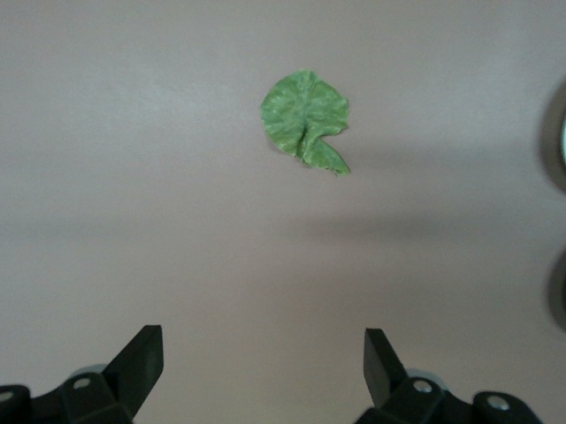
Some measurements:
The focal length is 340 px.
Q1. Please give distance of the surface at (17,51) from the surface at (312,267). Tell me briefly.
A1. Straight-line distance, the surface at (17,51) to the surface at (312,267): 19.3 inches.

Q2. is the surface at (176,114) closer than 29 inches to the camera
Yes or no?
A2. Yes

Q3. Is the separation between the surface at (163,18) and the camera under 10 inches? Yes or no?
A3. No

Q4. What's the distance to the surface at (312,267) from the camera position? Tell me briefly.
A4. Measured from the camera, the surface at (312,267) is 20.0 inches away.

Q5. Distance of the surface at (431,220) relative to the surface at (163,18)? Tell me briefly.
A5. The real-world distance between the surface at (163,18) and the surface at (431,220) is approximately 17.7 inches.

